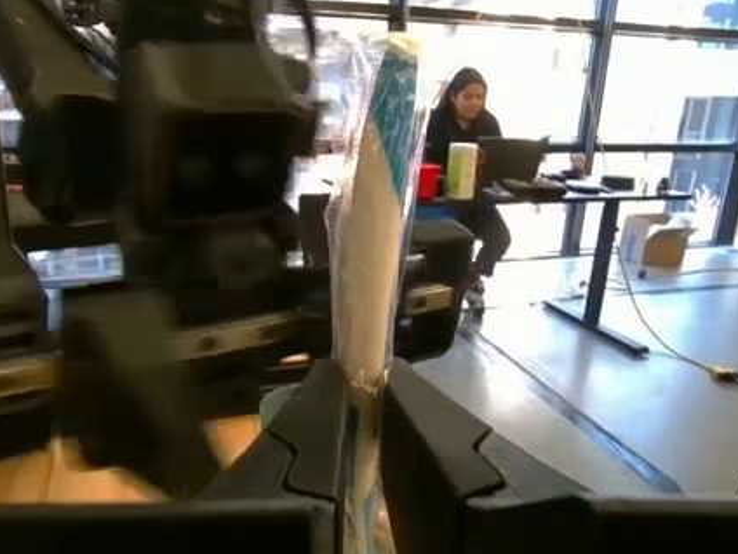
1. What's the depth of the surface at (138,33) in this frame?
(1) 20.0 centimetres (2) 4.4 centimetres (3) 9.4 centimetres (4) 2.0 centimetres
1
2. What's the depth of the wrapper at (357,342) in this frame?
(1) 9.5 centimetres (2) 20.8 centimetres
1
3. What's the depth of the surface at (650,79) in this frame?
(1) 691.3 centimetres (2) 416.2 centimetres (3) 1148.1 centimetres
2
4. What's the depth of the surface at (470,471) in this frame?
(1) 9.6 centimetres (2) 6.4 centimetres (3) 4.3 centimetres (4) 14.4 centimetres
2
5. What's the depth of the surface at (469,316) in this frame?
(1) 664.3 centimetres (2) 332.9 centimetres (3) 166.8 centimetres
2
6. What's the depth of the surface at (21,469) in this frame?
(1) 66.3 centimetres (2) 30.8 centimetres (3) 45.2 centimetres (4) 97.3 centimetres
3
